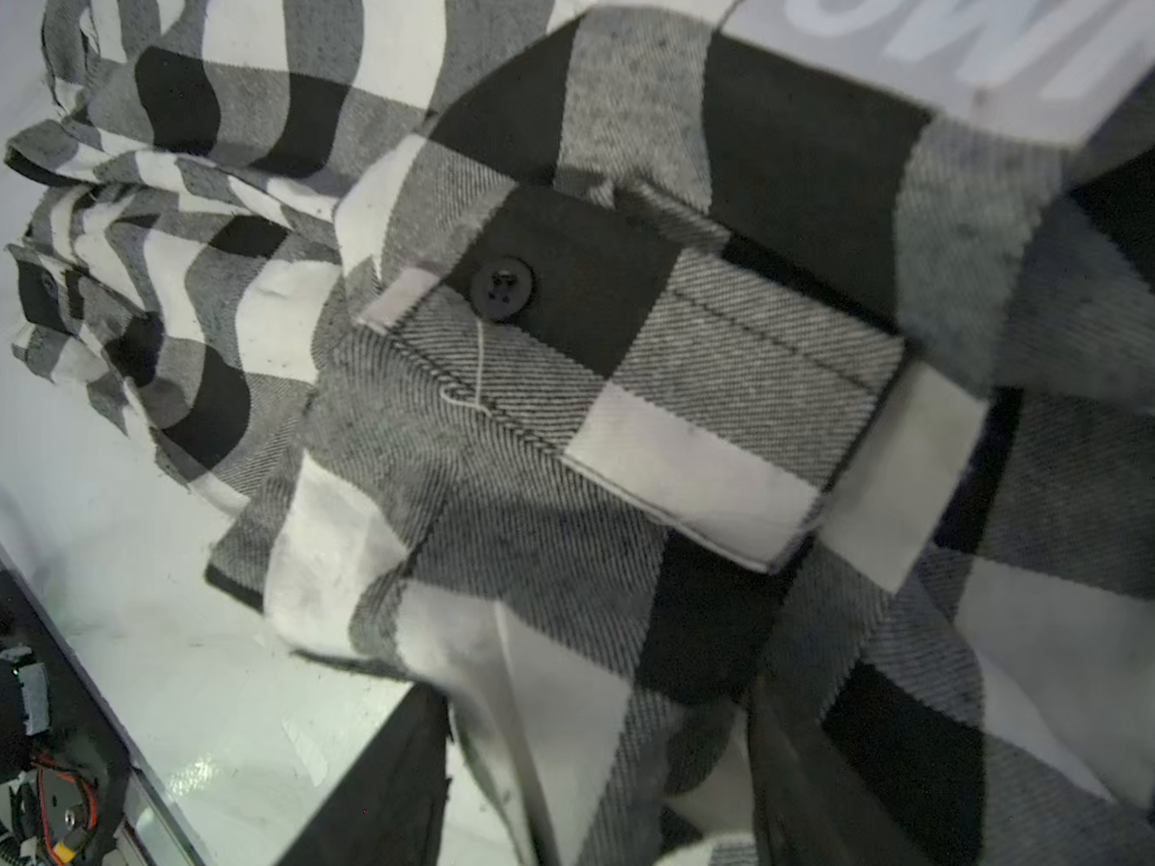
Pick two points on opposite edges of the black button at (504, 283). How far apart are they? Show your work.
Actual size ≈ 1.2 cm
Opposite edges: (477, 314), (525, 262)
Apparent size = √((525 - 477)² + (314 - 262)²) = 71 px
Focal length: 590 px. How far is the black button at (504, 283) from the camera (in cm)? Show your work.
Distance = focal length · actual size / apparent size = 590 · 1.2 / 71 = 10.0 cm
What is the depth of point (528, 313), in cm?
10.3
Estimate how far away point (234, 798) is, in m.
0.24
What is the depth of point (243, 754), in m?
0.24
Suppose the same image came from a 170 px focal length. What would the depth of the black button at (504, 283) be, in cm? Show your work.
Distance = focal length · actual size / apparent size = 170 · 1.2 / 71 = 2.9 cm
